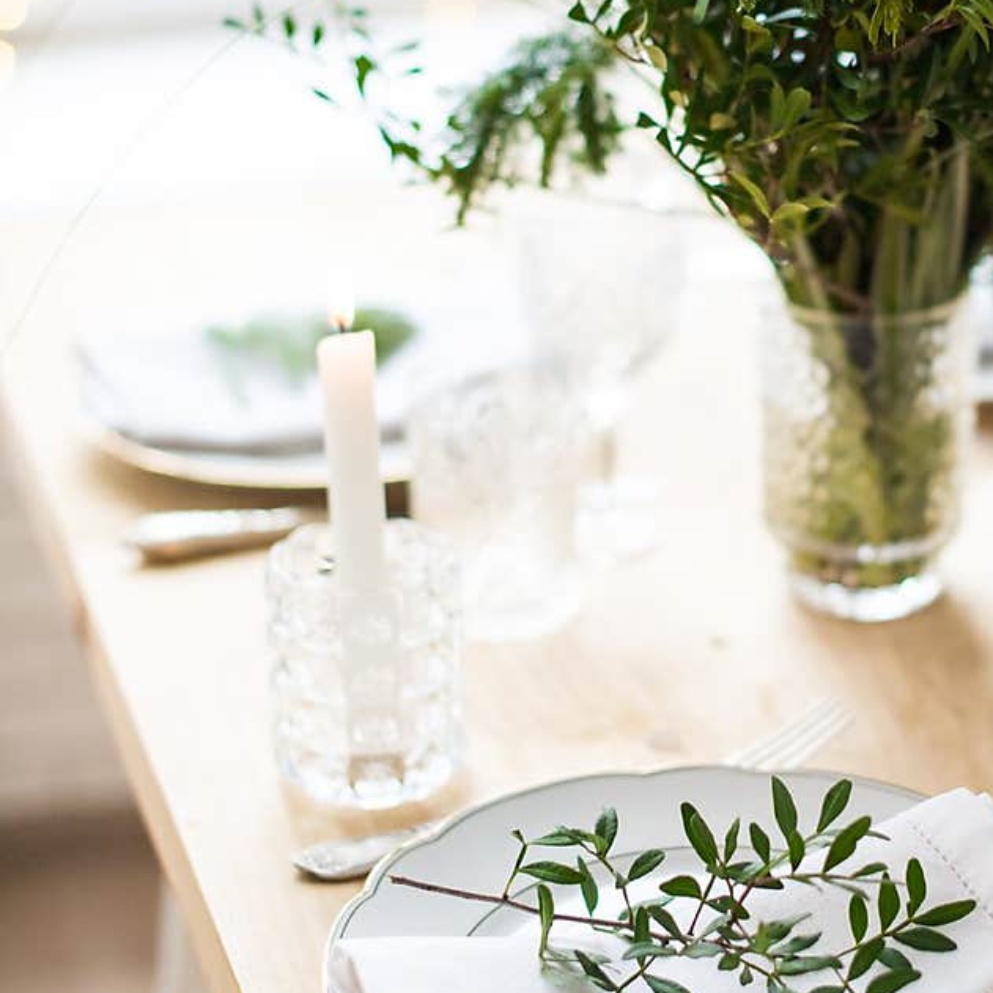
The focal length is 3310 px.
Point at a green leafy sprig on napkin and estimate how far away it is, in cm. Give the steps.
Pixel: (730, 913)
Opposite edges: (394, 878), (957, 922)
Apparent span = √((957 - 394)² + (922 - 878)²) = 565 px
True span ≈ 16.7 cm
Depth = focal length · true span / apparent span = 3310 · 16.7 / 565 = 97.8 cm
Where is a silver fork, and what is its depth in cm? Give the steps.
Pixel: (753, 756)
Opposite edges: (298, 871), (849, 721)
Apparent span = √((849 - 298)² + (871 - 721)²) = 571 px
True span ≈ 20.0 cm
Depth = focal length · true span / apparent span = 3310 · 20.0 / 571 = 115.9 cm
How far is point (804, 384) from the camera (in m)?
1.24
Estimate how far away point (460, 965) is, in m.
0.97
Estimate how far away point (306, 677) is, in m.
1.14
